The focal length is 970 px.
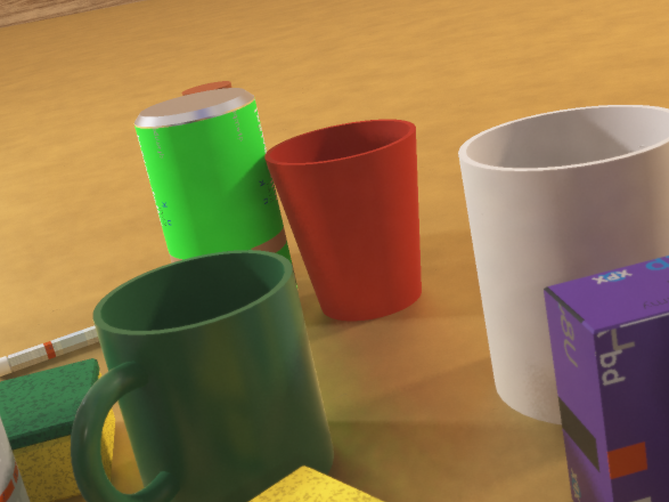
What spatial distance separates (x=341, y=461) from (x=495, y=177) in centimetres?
12.8

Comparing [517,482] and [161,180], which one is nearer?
[517,482]

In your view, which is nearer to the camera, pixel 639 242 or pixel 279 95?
pixel 639 242

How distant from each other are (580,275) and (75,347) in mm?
310

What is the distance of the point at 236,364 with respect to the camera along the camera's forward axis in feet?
1.11

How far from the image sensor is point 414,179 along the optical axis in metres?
0.50

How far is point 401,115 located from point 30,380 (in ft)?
1.94

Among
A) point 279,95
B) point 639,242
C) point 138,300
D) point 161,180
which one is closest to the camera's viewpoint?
point 639,242

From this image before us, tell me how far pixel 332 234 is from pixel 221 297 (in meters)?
0.10

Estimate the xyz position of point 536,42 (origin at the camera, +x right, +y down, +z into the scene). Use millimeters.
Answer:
(250, -258, 1198)

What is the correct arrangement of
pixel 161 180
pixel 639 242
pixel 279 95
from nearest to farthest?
1. pixel 639 242
2. pixel 161 180
3. pixel 279 95

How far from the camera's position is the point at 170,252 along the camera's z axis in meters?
0.54

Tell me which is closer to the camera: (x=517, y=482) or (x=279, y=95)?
(x=517, y=482)

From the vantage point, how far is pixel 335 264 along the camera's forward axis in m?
0.50

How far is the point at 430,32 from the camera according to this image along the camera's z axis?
57.60 inches

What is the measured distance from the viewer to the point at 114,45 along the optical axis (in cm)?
229.4

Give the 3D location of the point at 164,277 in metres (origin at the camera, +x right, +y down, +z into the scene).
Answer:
(-0.070, 0.011, 0.399)

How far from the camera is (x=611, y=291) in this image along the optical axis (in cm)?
29.3

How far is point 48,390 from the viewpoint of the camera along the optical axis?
422mm

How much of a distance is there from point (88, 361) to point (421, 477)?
16.9cm

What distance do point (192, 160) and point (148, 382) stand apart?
0.597ft

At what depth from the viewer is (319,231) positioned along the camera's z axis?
19.32 inches

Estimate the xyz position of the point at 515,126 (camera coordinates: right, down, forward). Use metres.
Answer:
(0.078, -0.054, 0.415)
